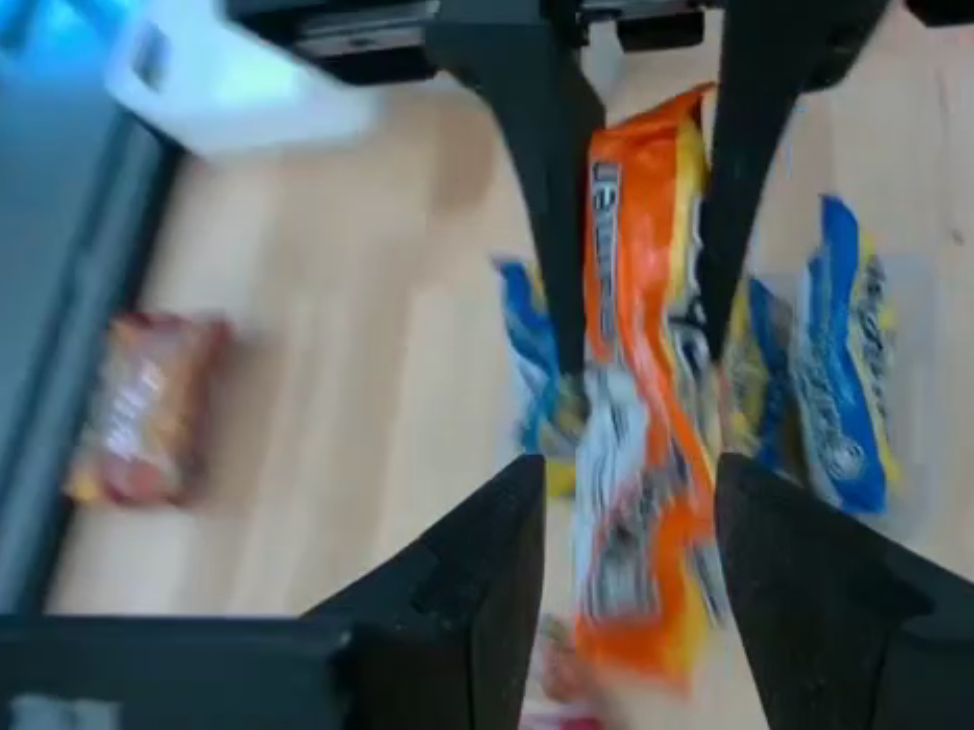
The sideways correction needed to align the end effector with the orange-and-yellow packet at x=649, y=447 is 0.008 m to the right.
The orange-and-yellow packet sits 0.144 m from the camera.
